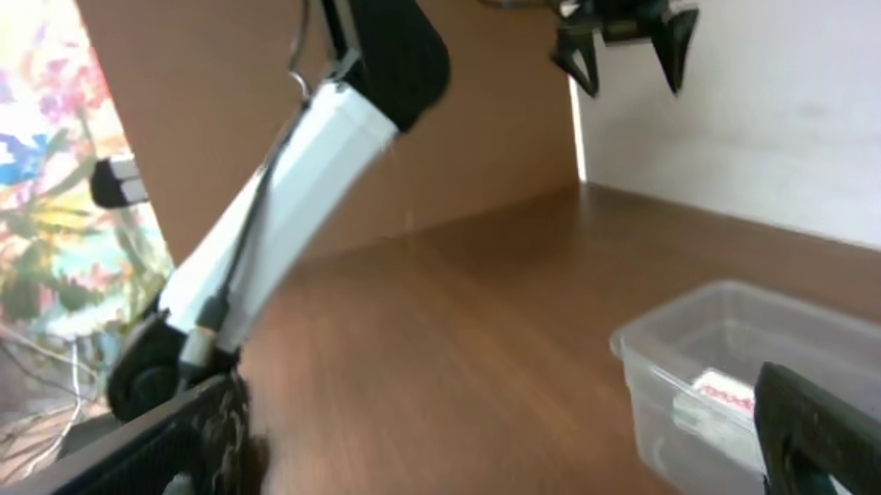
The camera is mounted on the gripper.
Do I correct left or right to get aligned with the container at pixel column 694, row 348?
right
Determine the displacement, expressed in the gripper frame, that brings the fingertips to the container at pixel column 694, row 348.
right 167mm, down 181mm and forward 240mm
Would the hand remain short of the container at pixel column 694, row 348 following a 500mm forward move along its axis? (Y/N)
N
